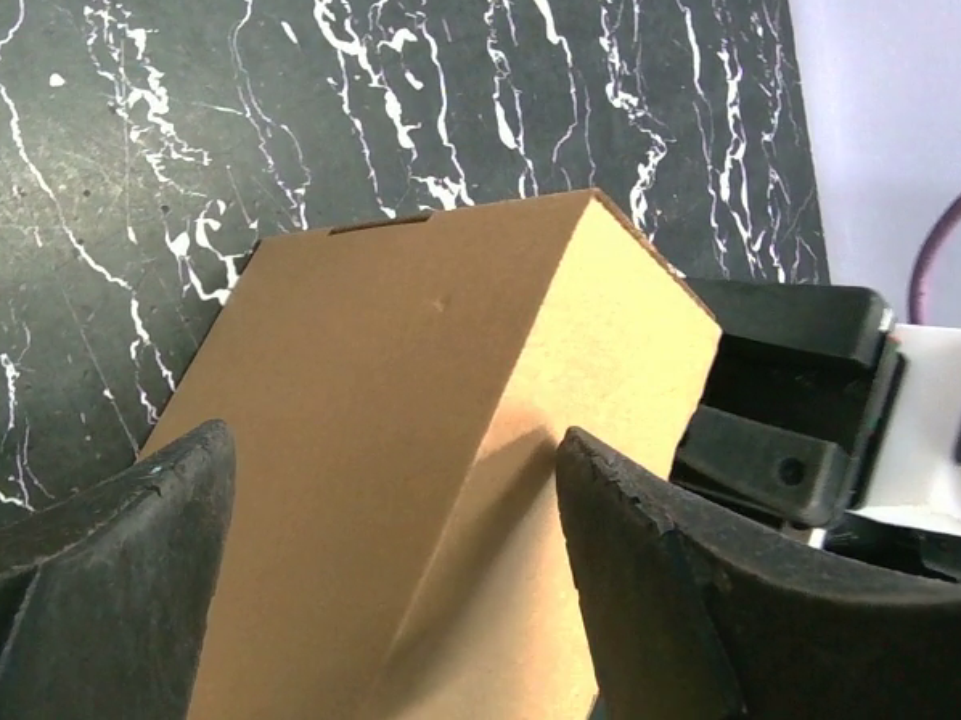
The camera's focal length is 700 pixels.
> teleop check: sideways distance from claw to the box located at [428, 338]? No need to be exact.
Right: 8 millimeters.
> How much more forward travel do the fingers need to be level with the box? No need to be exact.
29 millimeters.
